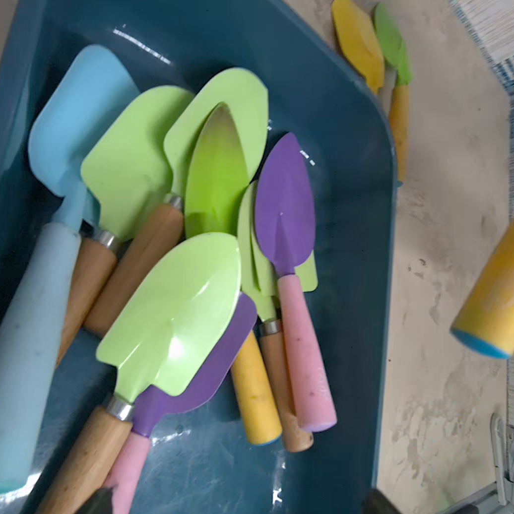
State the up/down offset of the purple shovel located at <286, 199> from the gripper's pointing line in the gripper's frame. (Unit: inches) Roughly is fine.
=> 1 up
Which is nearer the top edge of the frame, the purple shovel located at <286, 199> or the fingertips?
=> the purple shovel located at <286, 199>
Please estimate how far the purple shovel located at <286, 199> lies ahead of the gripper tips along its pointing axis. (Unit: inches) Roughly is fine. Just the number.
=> 8
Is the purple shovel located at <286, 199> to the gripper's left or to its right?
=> right
